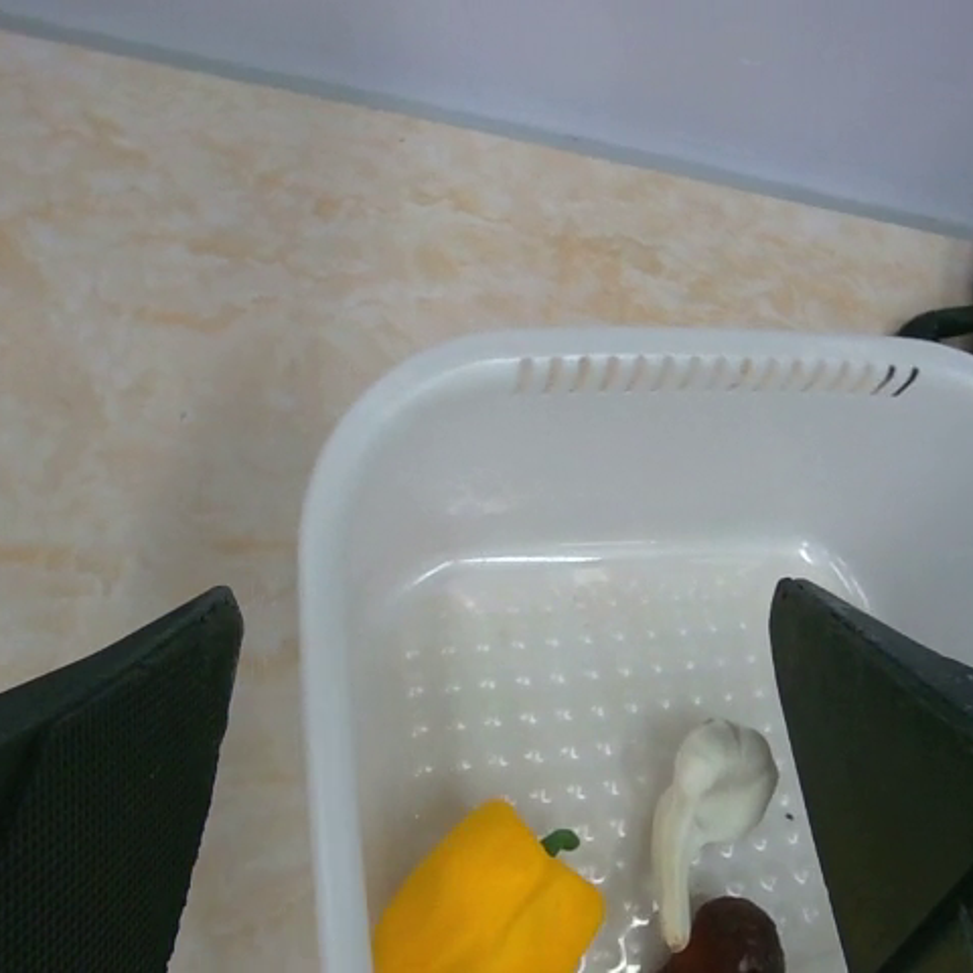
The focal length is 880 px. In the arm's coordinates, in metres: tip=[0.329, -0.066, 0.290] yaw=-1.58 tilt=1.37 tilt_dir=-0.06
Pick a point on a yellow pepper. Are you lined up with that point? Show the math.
Yellow pepper: pixel (493, 911)
Going straight down, the gripper lands at: (356, 817)
Offset right in the picture ≈ 0.046 m
Offset up in the picture ≈ -0.039 m
Picture right, in the arm's axes = (cos(yaw), sin(yaw)) = (cos(-1.58), sin(-1.58)) = (-0.009, -1.000)
Picture up, in the arm's axes = (-sin(yaw), cos(yaw)) = (1.000, -0.009)
Move = offset right · picture right + offset up · picture up = 0.046 · (-0.009, -1.000) + (-0.039) · (1.000, -0.009) = (-0.039, -0.046) m
Goal = tip + move = (0.329, -0.066) + (-0.039, -0.046) = (0.290, -0.112) m
Distance to move = √((-0.039)² + (-0.046)²) = 0.060 m
Lined up (within 0.02 m)? 0.060 ≥ 0.02, so no
